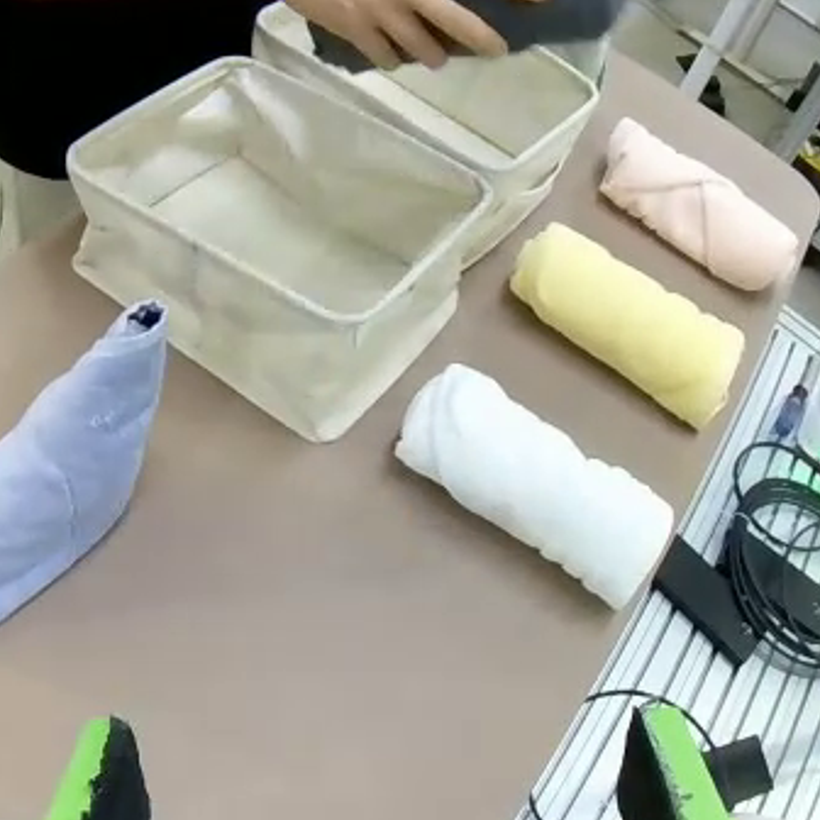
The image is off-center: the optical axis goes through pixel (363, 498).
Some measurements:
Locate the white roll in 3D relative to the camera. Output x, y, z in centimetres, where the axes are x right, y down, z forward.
(11.2, -1.6, 62.3)
